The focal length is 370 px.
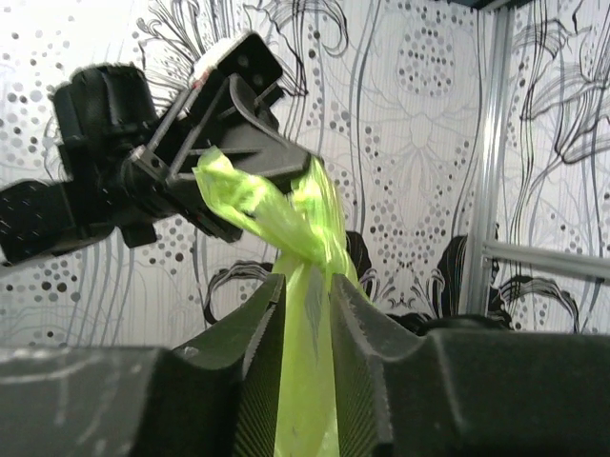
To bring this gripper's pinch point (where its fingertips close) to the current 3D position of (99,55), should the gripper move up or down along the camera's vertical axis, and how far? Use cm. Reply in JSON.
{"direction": "up", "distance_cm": 30.8}

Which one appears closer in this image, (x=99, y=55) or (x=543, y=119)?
(x=99, y=55)

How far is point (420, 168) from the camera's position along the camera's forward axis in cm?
81.0

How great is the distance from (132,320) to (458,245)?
2.349 feet

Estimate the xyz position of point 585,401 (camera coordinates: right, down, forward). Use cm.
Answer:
(2.4, 1.4, 3.1)

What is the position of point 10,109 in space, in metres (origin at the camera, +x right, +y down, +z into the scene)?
(-0.458, -0.193, 0.565)

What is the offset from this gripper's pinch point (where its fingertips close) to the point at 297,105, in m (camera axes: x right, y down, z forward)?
(-0.016, -0.265, 0.560)

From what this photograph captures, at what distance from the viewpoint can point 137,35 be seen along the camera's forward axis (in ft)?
1.996

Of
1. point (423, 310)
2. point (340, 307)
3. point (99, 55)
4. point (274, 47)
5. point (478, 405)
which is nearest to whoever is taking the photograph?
point (478, 405)

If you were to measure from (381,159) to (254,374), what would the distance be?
750 millimetres

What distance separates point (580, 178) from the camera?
2.167ft

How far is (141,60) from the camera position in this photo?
24.19 inches

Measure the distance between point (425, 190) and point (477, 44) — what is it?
0.344 m

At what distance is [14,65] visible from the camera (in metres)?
0.561

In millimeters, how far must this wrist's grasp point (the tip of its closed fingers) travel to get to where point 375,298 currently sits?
700

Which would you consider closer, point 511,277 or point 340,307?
point 340,307

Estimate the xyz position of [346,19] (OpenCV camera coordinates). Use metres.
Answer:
(0.078, -0.419, 0.717)

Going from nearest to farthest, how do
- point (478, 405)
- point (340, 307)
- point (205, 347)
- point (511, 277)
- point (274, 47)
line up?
point (478, 405) → point (205, 347) → point (340, 307) → point (274, 47) → point (511, 277)

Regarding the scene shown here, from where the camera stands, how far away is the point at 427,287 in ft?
2.827

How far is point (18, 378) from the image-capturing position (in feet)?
0.107

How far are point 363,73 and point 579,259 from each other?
530 millimetres

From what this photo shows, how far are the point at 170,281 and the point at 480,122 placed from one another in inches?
29.61

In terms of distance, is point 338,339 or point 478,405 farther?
point 338,339

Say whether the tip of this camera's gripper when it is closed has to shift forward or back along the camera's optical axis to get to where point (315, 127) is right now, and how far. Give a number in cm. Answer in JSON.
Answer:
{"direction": "forward", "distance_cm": 57.5}

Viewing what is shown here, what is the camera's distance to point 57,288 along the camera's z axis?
0.617m

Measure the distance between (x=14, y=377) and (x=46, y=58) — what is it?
72.0 centimetres

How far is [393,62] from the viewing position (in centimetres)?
75.7
